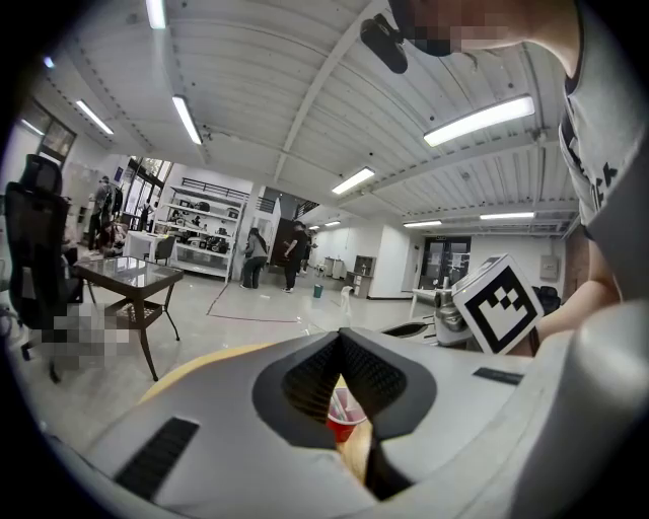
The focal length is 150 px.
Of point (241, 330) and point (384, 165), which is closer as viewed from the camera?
point (241, 330)

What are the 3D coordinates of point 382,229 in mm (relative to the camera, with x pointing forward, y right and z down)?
(4016, 1330, -701)

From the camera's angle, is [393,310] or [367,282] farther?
[367,282]

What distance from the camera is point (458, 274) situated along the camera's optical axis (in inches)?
106.35

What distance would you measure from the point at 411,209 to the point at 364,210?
52.47 inches

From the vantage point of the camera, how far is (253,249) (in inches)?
114.19

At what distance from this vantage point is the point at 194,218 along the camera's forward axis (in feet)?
8.760

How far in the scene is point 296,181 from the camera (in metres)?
3.514

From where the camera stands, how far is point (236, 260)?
3179 mm

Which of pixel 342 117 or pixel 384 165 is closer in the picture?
pixel 342 117

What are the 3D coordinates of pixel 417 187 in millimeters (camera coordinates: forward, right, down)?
(2657, 1647, -1354)

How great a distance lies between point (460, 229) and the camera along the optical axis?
373.1cm

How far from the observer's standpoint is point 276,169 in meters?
2.839

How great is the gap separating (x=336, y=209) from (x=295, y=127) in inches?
105.24

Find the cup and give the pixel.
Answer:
(345, 418)

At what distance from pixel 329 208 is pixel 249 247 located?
2.482 m

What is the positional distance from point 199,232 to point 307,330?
112.42 inches

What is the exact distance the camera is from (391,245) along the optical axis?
13.760 ft
